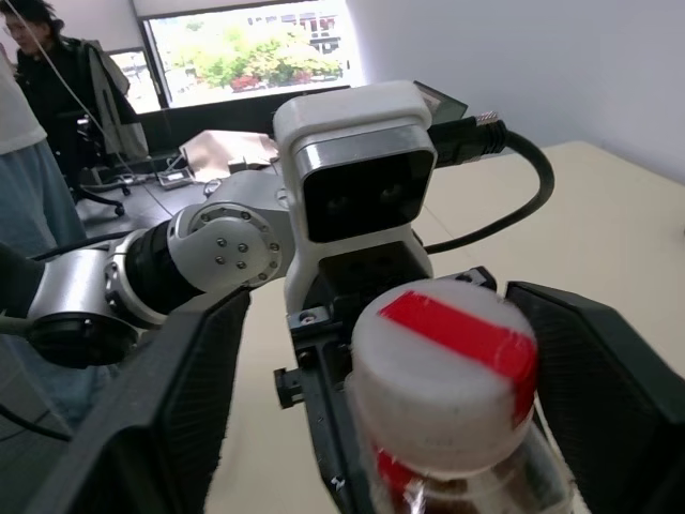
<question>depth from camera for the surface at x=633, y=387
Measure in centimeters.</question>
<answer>Approximately 6.1 centimeters.</answer>
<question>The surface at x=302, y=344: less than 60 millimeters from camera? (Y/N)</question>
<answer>N.</answer>
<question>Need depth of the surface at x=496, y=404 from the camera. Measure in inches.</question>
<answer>Looks like 2.9 inches.</answer>
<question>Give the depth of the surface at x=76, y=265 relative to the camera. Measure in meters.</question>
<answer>I'd say 0.268 meters.</answer>
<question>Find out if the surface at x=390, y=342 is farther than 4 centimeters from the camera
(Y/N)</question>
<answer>Y.</answer>
